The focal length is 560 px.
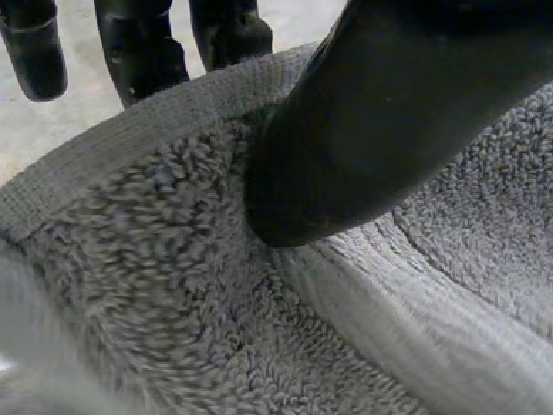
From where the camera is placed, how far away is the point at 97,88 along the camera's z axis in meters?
0.649

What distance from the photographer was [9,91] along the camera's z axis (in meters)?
0.578

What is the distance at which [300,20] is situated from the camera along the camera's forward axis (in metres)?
0.854

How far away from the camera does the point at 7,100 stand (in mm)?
580

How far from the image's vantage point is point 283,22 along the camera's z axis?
830 mm
